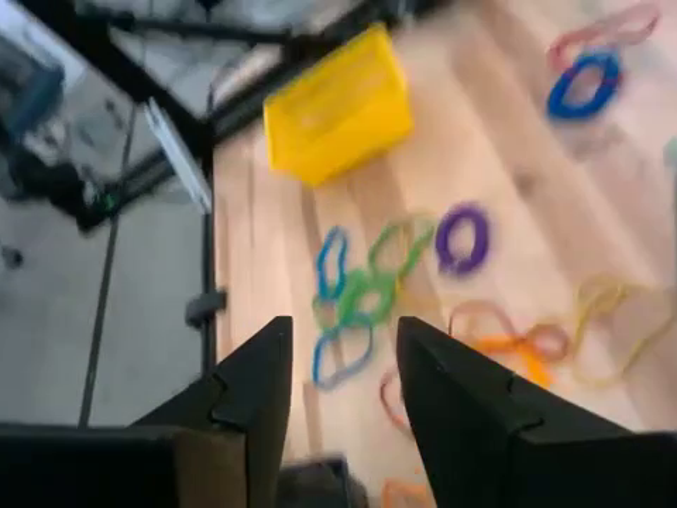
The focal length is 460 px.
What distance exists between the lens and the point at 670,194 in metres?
0.32

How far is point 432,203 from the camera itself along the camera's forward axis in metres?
0.41

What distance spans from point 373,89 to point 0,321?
3.15m

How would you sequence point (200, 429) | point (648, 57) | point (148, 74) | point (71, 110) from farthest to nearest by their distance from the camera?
point (71, 110) → point (148, 74) → point (648, 57) → point (200, 429)

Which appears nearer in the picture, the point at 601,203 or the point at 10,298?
the point at 601,203

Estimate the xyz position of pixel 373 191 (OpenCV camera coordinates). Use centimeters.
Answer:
(3.3, -6.1, 45.5)

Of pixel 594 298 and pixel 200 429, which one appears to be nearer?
pixel 200 429

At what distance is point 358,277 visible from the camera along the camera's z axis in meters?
0.41

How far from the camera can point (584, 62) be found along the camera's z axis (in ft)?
1.28

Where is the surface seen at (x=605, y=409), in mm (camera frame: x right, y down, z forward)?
(157, 92, 282)

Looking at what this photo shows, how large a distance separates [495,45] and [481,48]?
1.4 centimetres

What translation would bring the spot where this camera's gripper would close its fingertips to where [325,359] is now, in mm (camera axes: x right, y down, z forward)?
(-14, 71, 285)

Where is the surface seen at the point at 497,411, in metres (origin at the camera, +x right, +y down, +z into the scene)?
(0.022, 0.022, 0.064)

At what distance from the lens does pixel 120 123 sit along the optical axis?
3.18 metres

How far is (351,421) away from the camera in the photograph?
357 millimetres

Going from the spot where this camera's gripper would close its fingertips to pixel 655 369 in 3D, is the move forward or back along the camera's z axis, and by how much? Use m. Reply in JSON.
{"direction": "forward", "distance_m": 0.170}

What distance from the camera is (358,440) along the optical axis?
0.35m

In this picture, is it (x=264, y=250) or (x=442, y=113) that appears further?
(x=264, y=250)

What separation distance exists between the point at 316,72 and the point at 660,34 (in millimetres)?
299

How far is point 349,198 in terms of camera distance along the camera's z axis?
46.8cm

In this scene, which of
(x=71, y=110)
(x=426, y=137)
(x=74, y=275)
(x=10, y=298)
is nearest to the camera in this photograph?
(x=426, y=137)

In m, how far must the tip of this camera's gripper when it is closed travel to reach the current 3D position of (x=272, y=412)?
0.04

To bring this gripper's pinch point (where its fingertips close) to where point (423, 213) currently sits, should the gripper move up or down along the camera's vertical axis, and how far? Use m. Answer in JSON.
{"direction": "up", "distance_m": 0.055}

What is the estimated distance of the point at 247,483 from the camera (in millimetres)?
61

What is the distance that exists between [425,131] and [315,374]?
0.25m

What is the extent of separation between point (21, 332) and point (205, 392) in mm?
3078

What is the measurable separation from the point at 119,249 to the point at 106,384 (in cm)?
77.7
